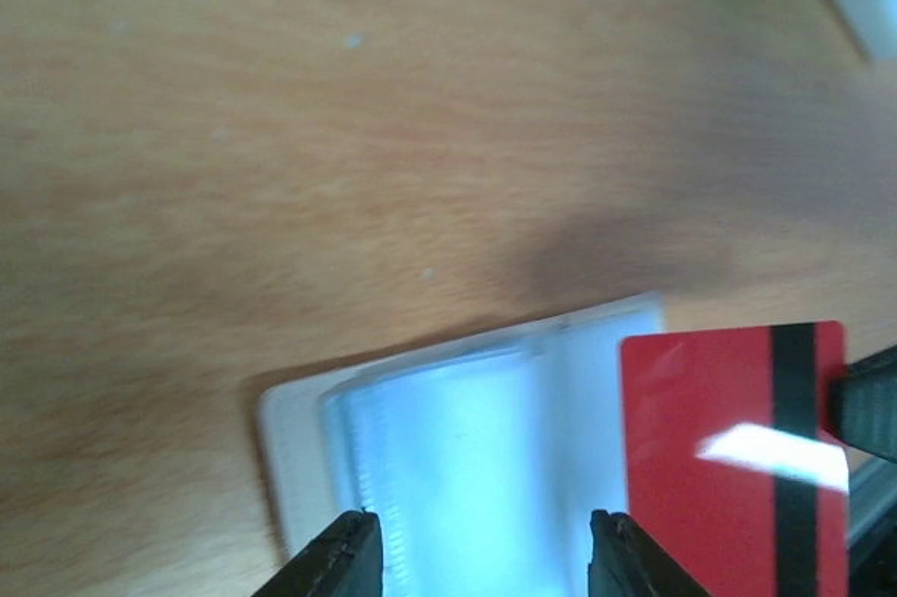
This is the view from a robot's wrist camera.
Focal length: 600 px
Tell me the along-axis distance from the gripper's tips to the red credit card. ~0.046 m
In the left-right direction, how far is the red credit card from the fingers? right: 0.060 m
